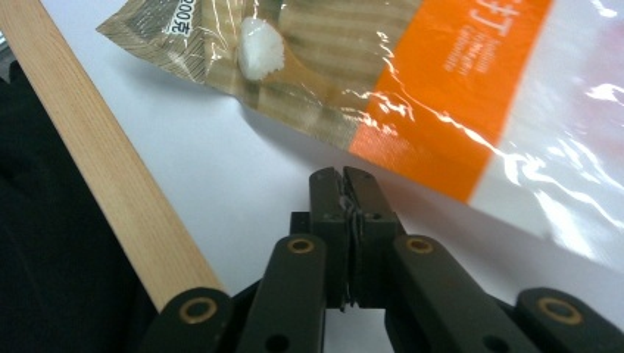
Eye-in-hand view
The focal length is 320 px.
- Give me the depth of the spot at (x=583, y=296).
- 4.6 in or so.
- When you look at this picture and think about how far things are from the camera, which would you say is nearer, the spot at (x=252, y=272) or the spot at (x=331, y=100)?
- The spot at (x=331, y=100) is closest.
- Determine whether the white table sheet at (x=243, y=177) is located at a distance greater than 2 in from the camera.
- yep
